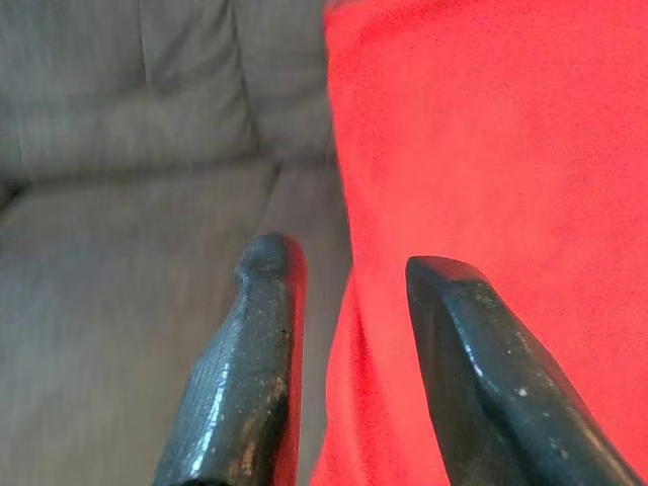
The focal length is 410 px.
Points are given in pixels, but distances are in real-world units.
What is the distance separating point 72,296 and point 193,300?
158 mm

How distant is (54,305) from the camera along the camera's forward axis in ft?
1.62

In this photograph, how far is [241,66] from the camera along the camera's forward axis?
54.8 centimetres

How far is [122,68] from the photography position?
55.1 centimetres

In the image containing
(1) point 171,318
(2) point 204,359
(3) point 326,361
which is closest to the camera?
(2) point 204,359

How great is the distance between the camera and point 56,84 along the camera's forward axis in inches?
22.37

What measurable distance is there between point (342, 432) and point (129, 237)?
1.341ft

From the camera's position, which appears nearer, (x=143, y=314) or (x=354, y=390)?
(x=354, y=390)

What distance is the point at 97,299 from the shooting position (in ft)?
1.60

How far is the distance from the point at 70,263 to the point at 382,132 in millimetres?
433

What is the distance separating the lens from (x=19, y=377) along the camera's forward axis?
43.8cm

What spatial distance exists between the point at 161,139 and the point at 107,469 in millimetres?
423

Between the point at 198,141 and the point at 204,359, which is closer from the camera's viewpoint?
the point at 204,359

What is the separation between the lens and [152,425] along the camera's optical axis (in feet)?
1.29

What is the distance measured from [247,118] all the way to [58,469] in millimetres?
459

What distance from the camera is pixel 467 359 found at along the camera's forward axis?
62 mm

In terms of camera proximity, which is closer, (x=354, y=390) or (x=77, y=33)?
(x=354, y=390)

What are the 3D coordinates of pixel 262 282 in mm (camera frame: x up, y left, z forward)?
(-7, 11, 73)

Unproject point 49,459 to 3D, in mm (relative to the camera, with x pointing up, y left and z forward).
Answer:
(-201, 258, 387)

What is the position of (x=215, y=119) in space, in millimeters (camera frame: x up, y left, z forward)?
(177, 155, 585)

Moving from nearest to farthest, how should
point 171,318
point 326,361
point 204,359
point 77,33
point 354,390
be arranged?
point 204,359 → point 354,390 → point 326,361 → point 171,318 → point 77,33

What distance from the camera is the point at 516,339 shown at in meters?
0.06

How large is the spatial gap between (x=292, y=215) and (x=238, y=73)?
0.20 m
